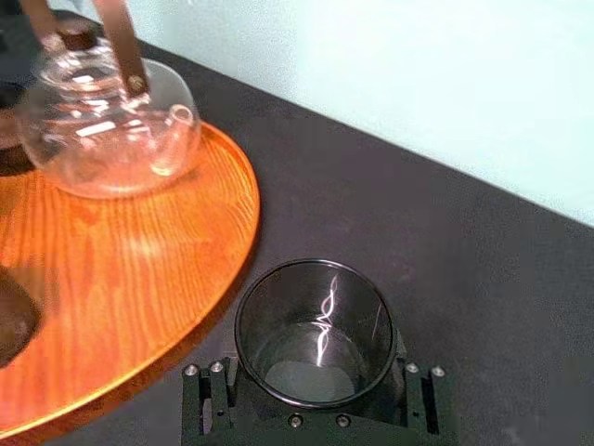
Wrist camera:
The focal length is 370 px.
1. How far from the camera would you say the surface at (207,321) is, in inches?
8.6
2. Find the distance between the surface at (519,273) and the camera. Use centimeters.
26.1
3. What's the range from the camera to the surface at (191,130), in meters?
0.279
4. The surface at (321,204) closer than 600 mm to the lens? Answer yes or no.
yes
